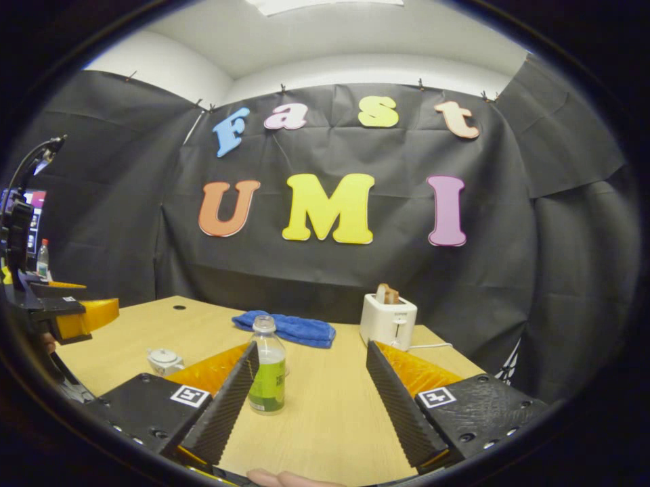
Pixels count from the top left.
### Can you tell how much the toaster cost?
No, I can't tell what the toaster cost just from looking at it.

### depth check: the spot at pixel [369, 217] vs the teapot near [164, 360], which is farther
Of the spot at pixel [369, 217] and the teapot near [164, 360], the one with the larger depth is the spot at pixel [369, 217].

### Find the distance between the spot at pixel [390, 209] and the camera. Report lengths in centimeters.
The depth of the spot at pixel [390, 209] is 75.4 cm.

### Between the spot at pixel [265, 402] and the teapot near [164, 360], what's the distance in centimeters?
The real-world distance between the spot at pixel [265, 402] and the teapot near [164, 360] is approximately 19.5 cm.

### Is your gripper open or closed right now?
My gripper is open, with a clear gap between its two jaws.

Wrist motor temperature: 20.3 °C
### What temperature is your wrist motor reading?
My wrist motor is reading 20.3 °C.

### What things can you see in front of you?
I can see a wooden table with a bottle, a blue cloth, a small white pot and a white toaster holding bread, plus colorful letters on a black curtain.

